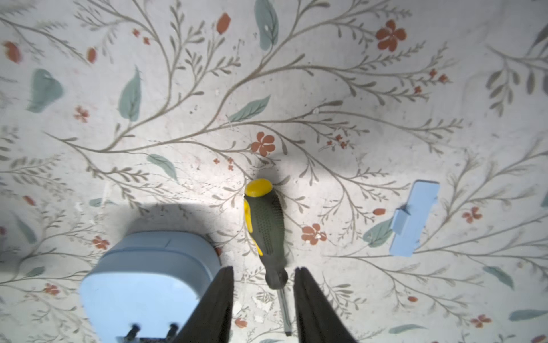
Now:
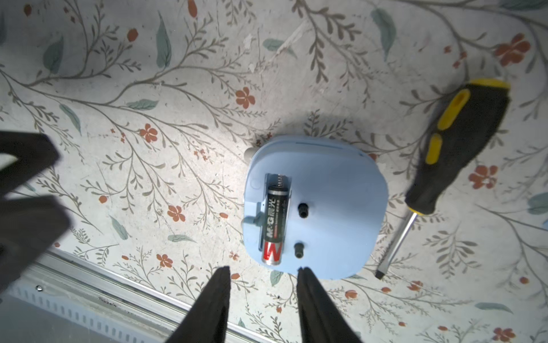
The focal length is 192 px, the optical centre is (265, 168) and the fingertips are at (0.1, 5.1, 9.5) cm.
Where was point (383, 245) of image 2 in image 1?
[276, 310]
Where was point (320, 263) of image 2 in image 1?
out of view
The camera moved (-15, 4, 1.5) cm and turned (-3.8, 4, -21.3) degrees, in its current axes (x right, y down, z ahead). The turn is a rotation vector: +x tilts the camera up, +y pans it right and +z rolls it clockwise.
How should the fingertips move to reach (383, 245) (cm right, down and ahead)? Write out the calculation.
Match in image 1: (276, 310)
Lens distortion: small
Without the rotation = (276, 310) rotated by (3.8, -4, 21.3) degrees = (215, 285)
Disparity in x = 215 - 383 = -168 px
Pixels from centre = 215 - 265 = -50 px
Depth = (focal length * move right - pixels from centre * move ahead) / disparity = (192 * (-15) - (-50) * 1.5) / (-168) = (-2880 - (-75)) / (-168) = -2805 / (-168) = 16.7 cm
Right of the camera ~ 10.2 cm
Down from the camera ~ 6.3 cm
From the fingertips = (right, down, depth) - fingertips = (10.2, 6.3, 16.7) - (0.1, 5.1, 9.5) = (10.1, 1.2, 7.2) cm
If I closed now, would that point be between the fingertips? no
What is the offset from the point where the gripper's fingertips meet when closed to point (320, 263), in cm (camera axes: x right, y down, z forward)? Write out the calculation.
Match in image 1: out of view, so can't triangulate
Depth ~ 13.6 cm
Right of the camera ~ 3.9 cm
Down from the camera ~ 6.3 cm
From the fingertips = (right, down, depth) - fingertips = (3.9, 6.3, 13.6) - (0.1, 5.1, 9.5) = (3.8, 1.2, 4.1) cm
If I closed now, would that point be between the fingertips? no
